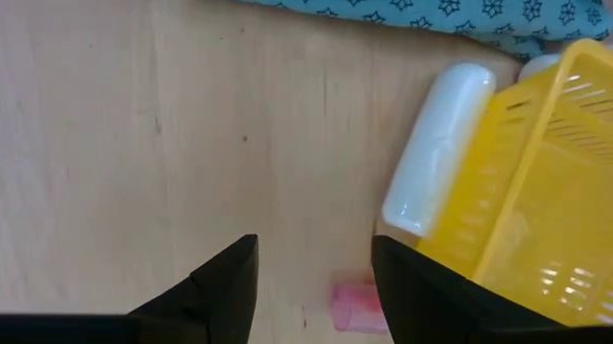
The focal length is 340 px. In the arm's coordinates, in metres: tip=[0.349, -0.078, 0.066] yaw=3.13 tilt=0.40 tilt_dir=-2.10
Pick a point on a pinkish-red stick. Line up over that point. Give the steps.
Pinkish-red stick: at (354, 306)
Spot straight below the gripper: (274, 227)
Gap right in the image ≈ 0.046 m
Gap up in the image ≈ -0.045 m
Image right, in the arm's axes = (cos(yaw), sin(yaw)) = (cos(3.13), sin(3.13)) = (-1.000, 0.012)
Image up, in the arm's axes = (-sin(yaw), cos(yaw)) = (-0.012, -1.000)
Move = gap right × image right + gap up × image up = 0.046 × (-1.000, 0.012) + (-0.045) × (-0.012, -1.000) = (-0.045, 0.046) m
New position = tip + move = (0.349, -0.078) + (-0.045, 0.046) = (0.304, -0.032) m
Length of the move = √((-0.045)² + 0.046²) = 0.064 m
Lined up before moving (within 0.02 m)? 0.064 ≥ 0.02, so no
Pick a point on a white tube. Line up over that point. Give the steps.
White tube: at (432, 164)
Spot straight below the gripper: (274, 227)
Gap right in the image ≈ 0.080 m
Gap up in the image ≈ 0.034 m
Image right, in the arm's axes = (cos(yaw), sin(yaw)) = (cos(3.13), sin(3.13)) = (-1.000, 0.012)
Image up, in the arm's axes = (-sin(yaw), cos(yaw)) = (-0.012, -1.000)
Move = gap right × image right + gap up × image up = 0.080 × (-1.000, 0.012) + 0.034 × (-0.012, -1.000) = (-0.080, -0.033) m
New position = tip + move = (0.349, -0.078) + (-0.080, -0.033) = (0.269, -0.111) m
Length of the move = √((-0.080)² + (-0.033)²) = 0.087 m
Lined up before moving (within 0.02 m)? 0.087 ≥ 0.02, so no
